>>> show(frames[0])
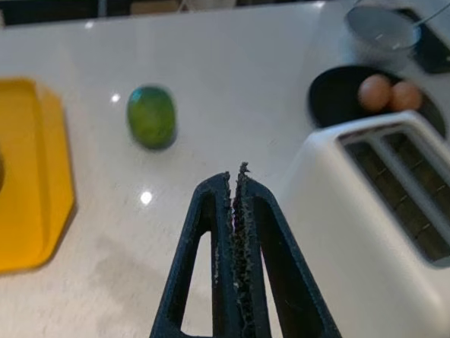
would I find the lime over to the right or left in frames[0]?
left

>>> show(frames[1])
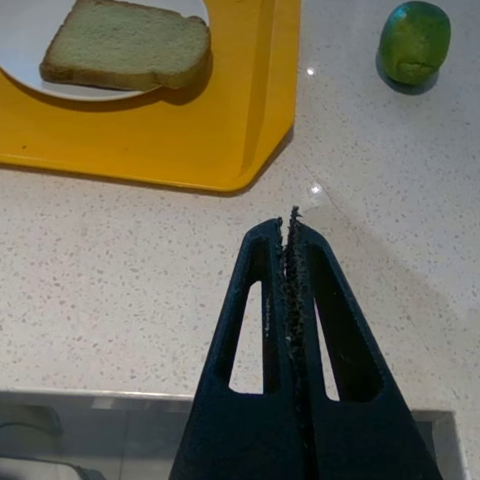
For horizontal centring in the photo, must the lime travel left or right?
left

